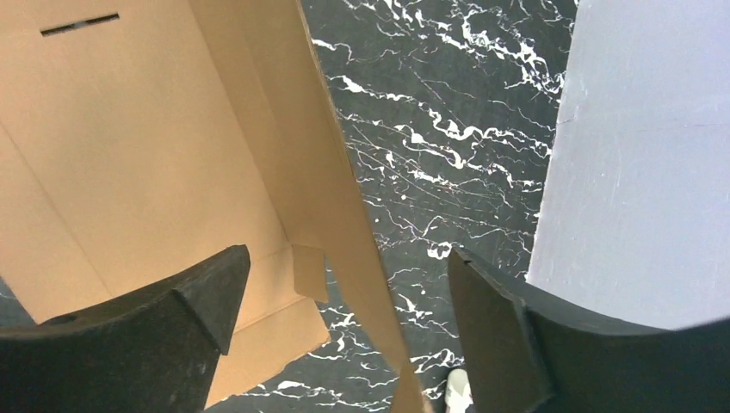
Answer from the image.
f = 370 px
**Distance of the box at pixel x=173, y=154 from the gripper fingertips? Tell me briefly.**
The distance from the fingertips to the box at pixel x=173, y=154 is 29.3 cm.

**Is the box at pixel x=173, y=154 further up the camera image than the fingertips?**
Yes.

